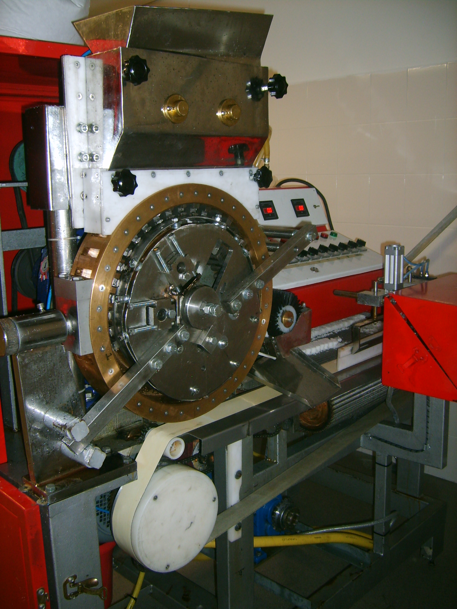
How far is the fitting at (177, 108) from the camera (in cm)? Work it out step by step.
Endpoints: (166, 100), (187, 117)
Physical size ≈ 5.0 cm
Size in the image = sqrt((187 - 166)^2 + (117 - 100)^2) = 27 px
Focal length ≈ 620 px
Depth = focal length * physical size / size in the image = 620 * 5.0 / 27 = 114.8 cm
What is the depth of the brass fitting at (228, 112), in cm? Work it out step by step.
Endpoints: (228, 98), (228, 126)
Physical size ≈ 5.6 cm
Size in the image = 126 - 98 = 28 px
Depth = focal length * physical size / size in the image = 620 * 5.6 / 28 = 124.0 cm
